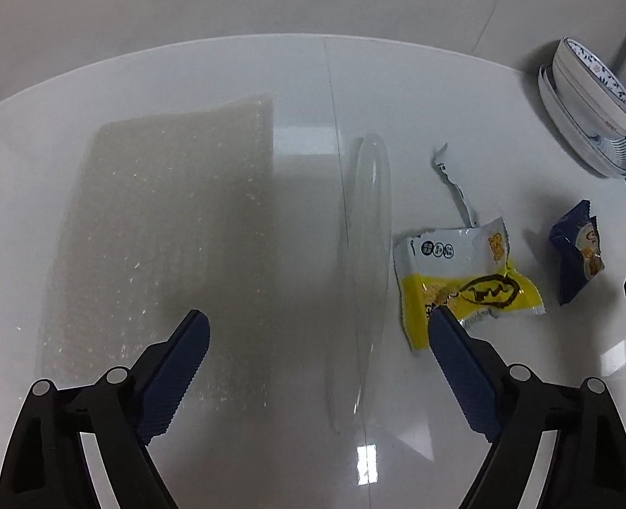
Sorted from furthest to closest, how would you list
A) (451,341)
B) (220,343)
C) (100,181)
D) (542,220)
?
(542,220) → (100,181) → (220,343) → (451,341)

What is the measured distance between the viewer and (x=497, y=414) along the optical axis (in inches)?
2.34

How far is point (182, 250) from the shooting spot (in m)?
0.188

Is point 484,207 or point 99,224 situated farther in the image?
point 484,207

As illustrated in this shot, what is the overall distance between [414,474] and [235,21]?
0.427 metres

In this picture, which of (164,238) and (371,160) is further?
(371,160)

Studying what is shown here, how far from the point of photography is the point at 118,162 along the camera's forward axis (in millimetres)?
205

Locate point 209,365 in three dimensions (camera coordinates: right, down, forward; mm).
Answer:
(-62, 68, 169)

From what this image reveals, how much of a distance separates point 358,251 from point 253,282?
7.0cm

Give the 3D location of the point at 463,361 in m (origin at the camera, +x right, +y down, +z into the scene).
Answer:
(0.046, 0.034, 0.082)

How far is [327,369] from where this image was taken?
0.174 metres

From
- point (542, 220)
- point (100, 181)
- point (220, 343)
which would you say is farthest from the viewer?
point (542, 220)

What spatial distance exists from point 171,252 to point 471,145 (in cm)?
26.3

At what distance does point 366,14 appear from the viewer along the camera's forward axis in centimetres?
24.6

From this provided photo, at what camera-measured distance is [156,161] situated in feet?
0.680

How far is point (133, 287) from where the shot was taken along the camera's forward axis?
7.01 inches

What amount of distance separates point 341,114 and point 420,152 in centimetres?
7.3

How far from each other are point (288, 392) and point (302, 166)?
153 millimetres

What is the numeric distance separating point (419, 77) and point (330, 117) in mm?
122

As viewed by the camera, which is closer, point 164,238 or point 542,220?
point 164,238

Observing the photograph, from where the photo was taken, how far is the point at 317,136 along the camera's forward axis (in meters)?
0.225

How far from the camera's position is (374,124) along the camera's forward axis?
9.20 inches

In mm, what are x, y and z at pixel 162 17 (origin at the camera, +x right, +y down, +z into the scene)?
(-162, -246, 219)
